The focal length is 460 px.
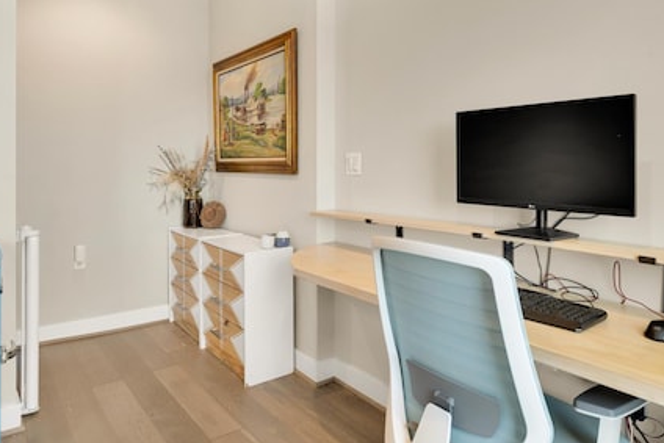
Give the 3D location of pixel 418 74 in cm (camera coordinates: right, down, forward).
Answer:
(41, -71, 218)

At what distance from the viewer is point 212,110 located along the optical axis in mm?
3742

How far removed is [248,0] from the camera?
125 inches

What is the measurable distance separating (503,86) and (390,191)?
29.5 inches

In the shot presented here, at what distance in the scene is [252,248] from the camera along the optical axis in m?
2.78

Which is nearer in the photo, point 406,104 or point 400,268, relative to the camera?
point 400,268

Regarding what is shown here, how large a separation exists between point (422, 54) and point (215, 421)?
204cm

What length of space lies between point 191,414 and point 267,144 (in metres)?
1.65

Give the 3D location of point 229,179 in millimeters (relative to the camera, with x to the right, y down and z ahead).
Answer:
(-819, -344, 3585)

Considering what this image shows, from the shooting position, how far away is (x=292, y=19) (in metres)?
2.74

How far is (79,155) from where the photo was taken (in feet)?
10.6

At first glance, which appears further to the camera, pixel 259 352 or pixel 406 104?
pixel 259 352

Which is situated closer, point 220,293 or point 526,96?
point 526,96

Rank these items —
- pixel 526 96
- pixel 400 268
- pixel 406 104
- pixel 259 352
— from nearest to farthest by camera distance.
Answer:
pixel 400 268, pixel 526 96, pixel 406 104, pixel 259 352

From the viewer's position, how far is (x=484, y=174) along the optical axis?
71.0 inches

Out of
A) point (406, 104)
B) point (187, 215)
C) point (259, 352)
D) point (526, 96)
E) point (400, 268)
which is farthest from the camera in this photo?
point (187, 215)

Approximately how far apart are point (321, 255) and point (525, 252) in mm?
929

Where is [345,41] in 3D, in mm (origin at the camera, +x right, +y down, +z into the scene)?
(72, -1036, 2560)

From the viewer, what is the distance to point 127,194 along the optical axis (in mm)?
3466

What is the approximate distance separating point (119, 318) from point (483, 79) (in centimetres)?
305

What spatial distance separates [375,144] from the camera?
7.99ft

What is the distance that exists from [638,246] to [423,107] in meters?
1.04

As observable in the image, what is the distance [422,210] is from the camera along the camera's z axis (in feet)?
7.28
